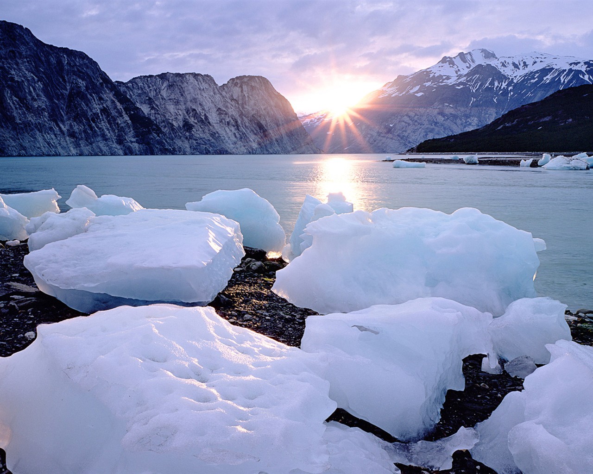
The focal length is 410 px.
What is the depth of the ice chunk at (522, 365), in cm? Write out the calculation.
Edges: (506, 372), (533, 359)
True size ≈ 25.5 cm
Size in the image = √((533 - 506)² + (372 - 359)²) = 30 px
Distance = focal length × true size / size in the image = 410 × 25.5 / 30 = 348.5 cm
